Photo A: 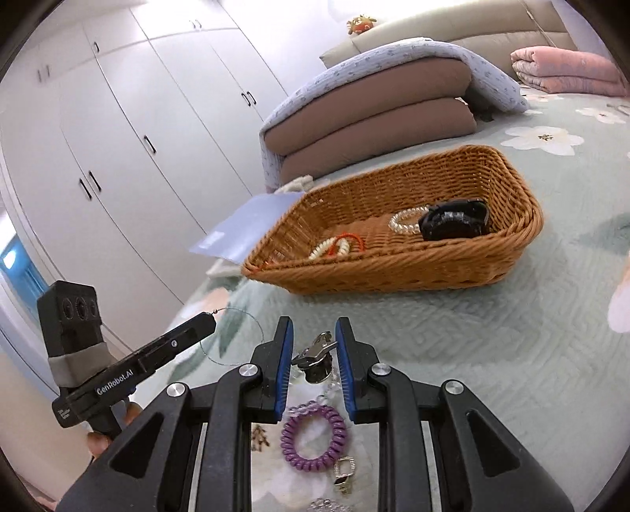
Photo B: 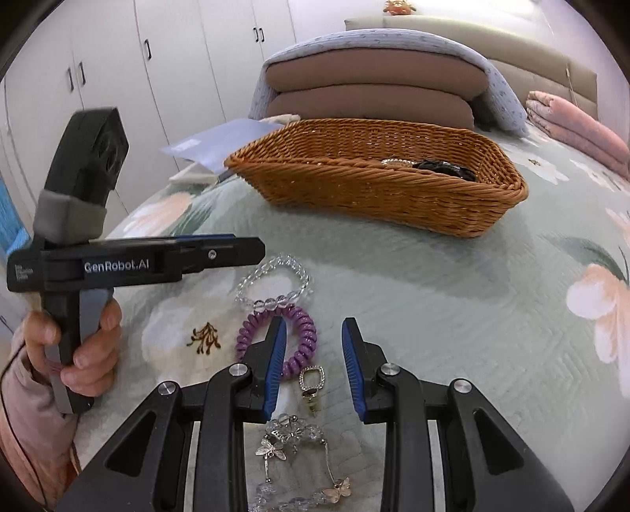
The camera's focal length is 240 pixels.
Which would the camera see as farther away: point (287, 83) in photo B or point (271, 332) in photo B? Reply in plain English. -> Given point (287, 83) in photo B and point (271, 332) in photo B, the farther one from the lens is point (287, 83) in photo B.
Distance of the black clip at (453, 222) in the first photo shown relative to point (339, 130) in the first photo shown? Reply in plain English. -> The direct distance between point (339, 130) in the first photo shown and the black clip at (453, 222) in the first photo shown works out to 55.3 centimeters.
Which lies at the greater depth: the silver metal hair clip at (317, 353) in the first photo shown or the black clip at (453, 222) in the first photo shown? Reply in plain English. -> Of the silver metal hair clip at (317, 353) in the first photo shown and the black clip at (453, 222) in the first photo shown, the one with the larger depth is the black clip.
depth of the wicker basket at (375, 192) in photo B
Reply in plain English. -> The wicker basket at (375, 192) in photo B is at a depth of 18.8 centimeters.
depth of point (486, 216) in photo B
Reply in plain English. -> The distance between the lens and point (486, 216) in photo B is 15.1 centimeters.
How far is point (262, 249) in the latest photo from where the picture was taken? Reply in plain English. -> Point (262, 249) in the latest photo appears at a camera distance of 16.1 centimeters.
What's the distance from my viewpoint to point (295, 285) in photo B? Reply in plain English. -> The distance from the camera to point (295, 285) in photo B is 17.7 centimeters.
